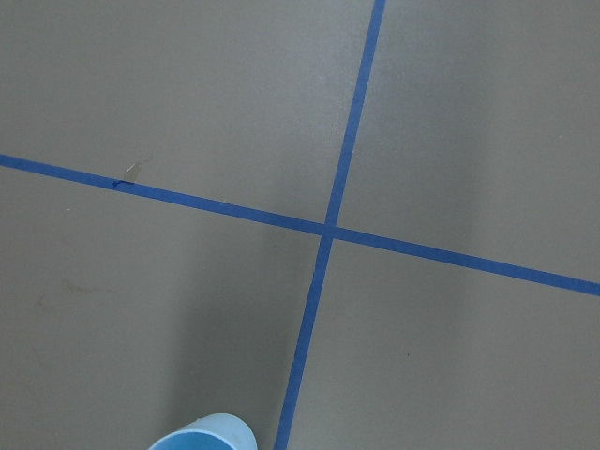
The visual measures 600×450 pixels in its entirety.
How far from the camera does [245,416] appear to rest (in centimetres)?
34.9

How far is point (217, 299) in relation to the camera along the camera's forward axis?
36.5 centimetres

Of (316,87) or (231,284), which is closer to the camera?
(231,284)

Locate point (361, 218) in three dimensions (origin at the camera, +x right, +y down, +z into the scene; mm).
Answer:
(53, -4, 373)

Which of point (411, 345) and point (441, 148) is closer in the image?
point (411, 345)

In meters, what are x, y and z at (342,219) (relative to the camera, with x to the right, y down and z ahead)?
(0.037, -0.003, 0.373)

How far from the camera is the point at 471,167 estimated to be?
0.378 metres

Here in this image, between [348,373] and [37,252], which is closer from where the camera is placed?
[348,373]

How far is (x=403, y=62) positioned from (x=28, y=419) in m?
0.445

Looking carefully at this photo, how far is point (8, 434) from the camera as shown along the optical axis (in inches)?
13.84

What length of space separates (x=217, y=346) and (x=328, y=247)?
124 mm

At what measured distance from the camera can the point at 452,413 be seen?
13.56 inches

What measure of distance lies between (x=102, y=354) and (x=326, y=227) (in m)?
0.216

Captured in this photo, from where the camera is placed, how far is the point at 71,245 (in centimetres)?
37.6

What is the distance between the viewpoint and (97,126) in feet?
1.293

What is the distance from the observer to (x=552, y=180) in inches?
14.71

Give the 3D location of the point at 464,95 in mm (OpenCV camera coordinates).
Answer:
(148, -115, 389)

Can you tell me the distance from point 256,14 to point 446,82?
18.8 centimetres

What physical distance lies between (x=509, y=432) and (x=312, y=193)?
0.249m

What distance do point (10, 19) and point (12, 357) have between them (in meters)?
0.317

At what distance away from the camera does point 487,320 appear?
0.356 m
